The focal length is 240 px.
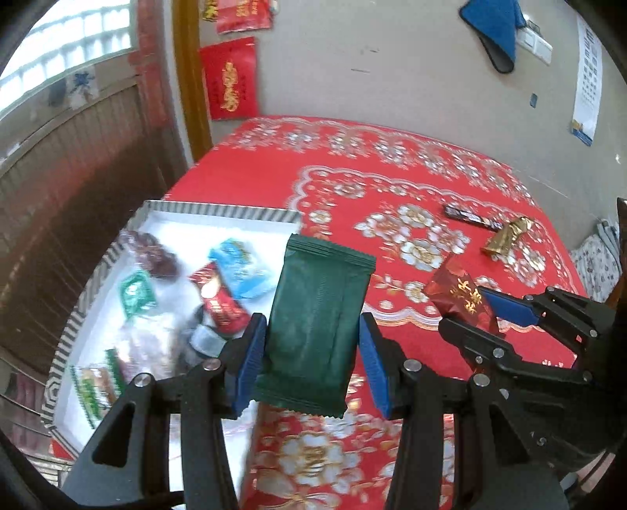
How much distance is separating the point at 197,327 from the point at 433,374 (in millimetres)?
169

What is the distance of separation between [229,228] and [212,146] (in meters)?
0.590

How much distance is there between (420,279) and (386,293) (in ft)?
0.165

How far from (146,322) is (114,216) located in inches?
17.34

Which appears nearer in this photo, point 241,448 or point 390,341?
point 390,341

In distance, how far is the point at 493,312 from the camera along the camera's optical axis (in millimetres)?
130

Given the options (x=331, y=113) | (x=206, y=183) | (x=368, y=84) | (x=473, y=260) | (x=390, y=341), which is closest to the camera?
(x=390, y=341)

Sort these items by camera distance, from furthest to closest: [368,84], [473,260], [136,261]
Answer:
[368,84], [473,260], [136,261]

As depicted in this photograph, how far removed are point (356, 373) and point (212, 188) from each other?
1.090 feet

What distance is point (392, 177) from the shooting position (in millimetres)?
393

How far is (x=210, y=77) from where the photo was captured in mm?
523

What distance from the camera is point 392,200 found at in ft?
1.144

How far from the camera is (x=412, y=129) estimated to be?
1.892 feet

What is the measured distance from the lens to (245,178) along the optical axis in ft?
1.214

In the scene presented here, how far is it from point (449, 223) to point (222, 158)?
0.422m

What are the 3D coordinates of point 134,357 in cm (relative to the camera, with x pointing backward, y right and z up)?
(-13.8, -13.7, -7.7)

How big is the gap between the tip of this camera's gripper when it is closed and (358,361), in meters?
0.095

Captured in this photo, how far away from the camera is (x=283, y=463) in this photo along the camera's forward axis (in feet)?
0.443

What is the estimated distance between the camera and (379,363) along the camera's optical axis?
0.265 ft

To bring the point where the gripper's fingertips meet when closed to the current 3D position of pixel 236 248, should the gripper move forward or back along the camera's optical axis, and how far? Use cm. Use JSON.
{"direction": "forward", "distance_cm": 10.4}

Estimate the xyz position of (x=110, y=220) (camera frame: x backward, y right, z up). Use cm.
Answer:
(-40.4, -45.8, 8.8)

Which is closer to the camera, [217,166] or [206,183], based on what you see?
[206,183]

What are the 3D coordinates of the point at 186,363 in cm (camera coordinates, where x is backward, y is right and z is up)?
(-15.6, -9.6, -8.1)

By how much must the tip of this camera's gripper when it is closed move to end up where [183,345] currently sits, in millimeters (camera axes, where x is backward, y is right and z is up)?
(-31, -99, -33)

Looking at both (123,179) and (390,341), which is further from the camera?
(123,179)

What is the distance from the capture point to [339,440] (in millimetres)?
150

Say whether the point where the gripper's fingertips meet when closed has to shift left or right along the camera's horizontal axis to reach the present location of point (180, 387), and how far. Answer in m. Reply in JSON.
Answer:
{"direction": "left", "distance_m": 0.046}
